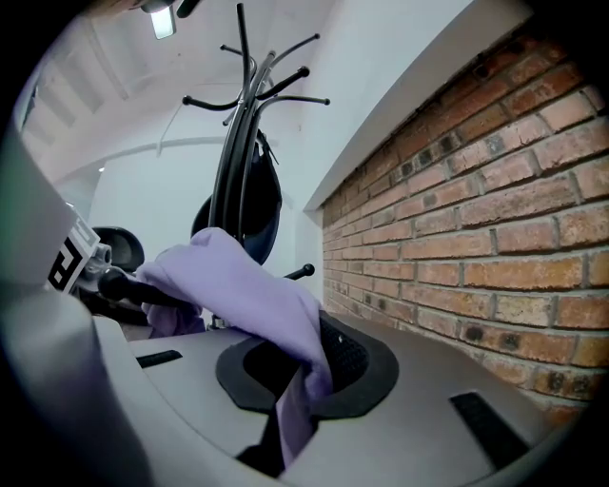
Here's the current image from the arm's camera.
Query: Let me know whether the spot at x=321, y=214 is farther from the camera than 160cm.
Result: no
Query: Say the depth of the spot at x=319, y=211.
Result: Estimated at 104.8cm.
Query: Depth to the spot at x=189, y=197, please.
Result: Estimated at 95.0cm.
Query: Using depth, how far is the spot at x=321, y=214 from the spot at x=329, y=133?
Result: ~58.4cm
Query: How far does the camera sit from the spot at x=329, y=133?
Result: Its depth is about 52.4cm.
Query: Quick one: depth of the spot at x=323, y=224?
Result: Roughly 102.5cm.
